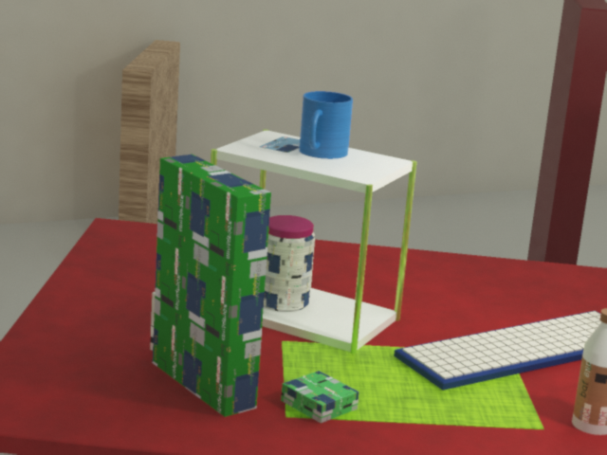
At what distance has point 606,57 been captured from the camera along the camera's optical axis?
2896mm

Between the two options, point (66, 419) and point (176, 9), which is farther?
point (176, 9)

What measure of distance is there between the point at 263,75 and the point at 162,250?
279.5cm

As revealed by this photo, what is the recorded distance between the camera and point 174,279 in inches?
71.85

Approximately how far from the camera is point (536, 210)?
3.319m

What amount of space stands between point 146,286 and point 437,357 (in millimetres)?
551

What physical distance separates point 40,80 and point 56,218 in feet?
1.659

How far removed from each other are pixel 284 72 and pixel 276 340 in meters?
2.683

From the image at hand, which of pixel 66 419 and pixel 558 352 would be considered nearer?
pixel 66 419

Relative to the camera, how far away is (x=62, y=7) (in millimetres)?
4192

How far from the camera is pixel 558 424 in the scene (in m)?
1.823

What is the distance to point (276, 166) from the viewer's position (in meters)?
1.982

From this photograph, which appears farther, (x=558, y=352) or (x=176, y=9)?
(x=176, y=9)

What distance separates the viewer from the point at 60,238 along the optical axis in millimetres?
4269

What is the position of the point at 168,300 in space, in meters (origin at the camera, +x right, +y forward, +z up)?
(-0.200, 1.847, -0.107)

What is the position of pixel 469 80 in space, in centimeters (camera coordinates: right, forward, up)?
(65.3, 493.5, 58.2)

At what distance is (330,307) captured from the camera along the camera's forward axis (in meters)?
2.134
